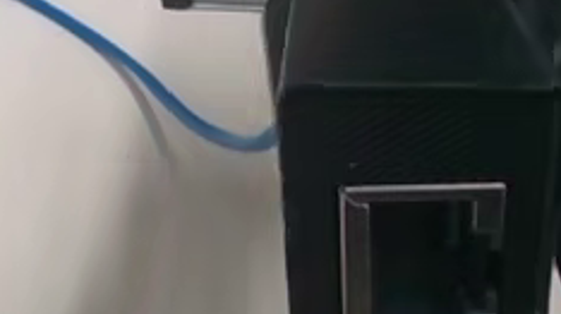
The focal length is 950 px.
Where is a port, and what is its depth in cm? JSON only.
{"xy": [423, 255], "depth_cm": 7.7}
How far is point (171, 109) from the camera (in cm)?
36.8
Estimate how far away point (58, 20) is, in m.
0.40
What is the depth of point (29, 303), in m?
0.26
